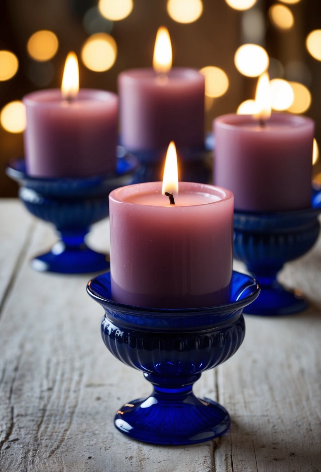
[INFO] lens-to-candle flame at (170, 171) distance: 0.627 metres
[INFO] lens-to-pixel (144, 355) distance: 0.617 metres
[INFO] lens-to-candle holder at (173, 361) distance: 0.616 metres
